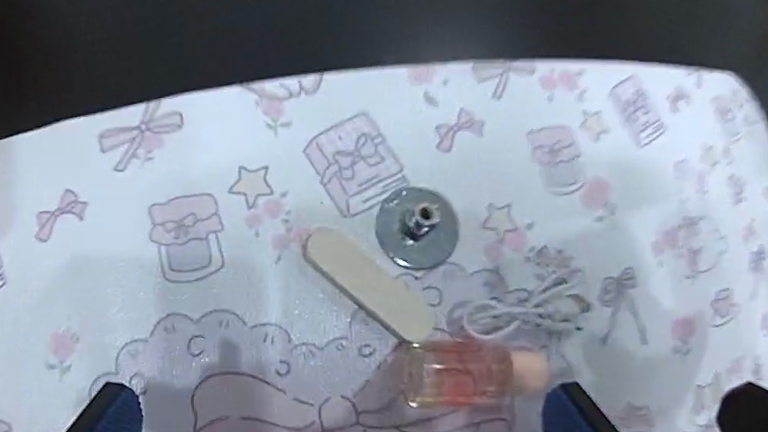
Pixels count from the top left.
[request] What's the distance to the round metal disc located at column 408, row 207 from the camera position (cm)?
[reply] about 21.4cm
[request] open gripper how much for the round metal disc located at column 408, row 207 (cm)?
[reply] about 3.9cm
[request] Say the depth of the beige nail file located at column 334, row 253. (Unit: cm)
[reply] about 19.8cm
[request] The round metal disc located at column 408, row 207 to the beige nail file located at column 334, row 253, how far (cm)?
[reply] about 4.2cm
